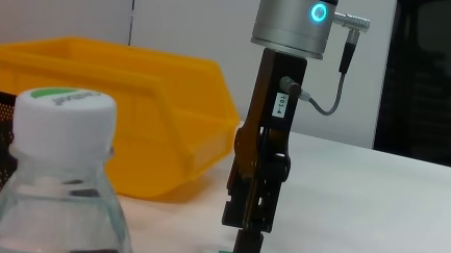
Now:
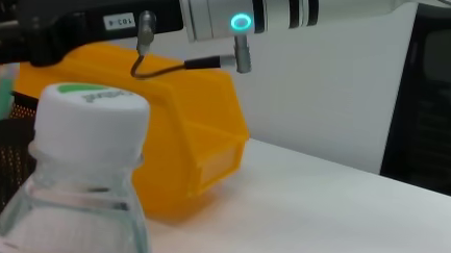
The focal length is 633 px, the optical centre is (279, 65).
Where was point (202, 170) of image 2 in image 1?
[194, 156]
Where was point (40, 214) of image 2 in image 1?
[24, 207]
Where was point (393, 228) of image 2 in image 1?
[383, 199]
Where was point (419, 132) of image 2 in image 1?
[416, 104]
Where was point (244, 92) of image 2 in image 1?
[236, 77]
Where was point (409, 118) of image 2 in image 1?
[406, 90]
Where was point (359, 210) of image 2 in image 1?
[351, 184]
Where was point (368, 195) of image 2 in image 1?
[360, 169]
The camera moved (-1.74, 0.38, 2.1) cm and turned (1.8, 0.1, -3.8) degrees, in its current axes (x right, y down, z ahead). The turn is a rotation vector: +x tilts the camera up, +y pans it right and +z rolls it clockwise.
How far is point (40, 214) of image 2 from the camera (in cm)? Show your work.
Same point in image 1: (24, 207)
Lens distortion: small
With the camera's turn undone = (24, 207) rotated by (-1.8, -0.1, 3.8) degrees = (11, 211)
Parallax in x = 11 - 40 = -29 px
Pixels from centre = 11 - 279 = -268 px
Depth = (focal length · move right - pixels from centre · move ahead) / parallax = (633 · (-1.74) - (-268) · 2.1) / (-29) = (-1101.42 - (-562.8)) / (-29) = -538.62 / (-29) = 18.6 cm
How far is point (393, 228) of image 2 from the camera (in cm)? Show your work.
Same point in image 1: (383, 199)
Lens distortion: small
With the camera's turn undone = (383, 199) rotated by (-1.8, -0.1, 3.8) degrees = (373, 227)
Parallax in x = 373 - 393 = -20 px
Pixels from centre = 373 - 279 = 94 px
Depth = (focal length · move right - pixels from centre · move ahead) / parallax = (633 · (-1.74) - 94 · 2.1) / (-20) = (-1101.42 - 197.4) / (-20) = -1298.82 / (-20) = 64.9 cm
